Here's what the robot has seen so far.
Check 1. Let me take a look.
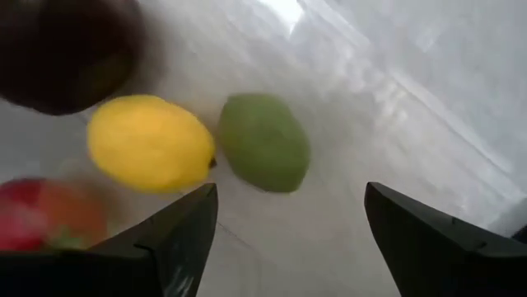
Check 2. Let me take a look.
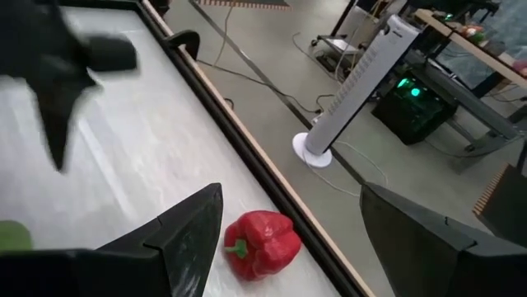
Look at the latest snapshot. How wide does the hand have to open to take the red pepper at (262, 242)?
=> The real-world width of the red pepper at (262, 242) is close to 8.4cm.
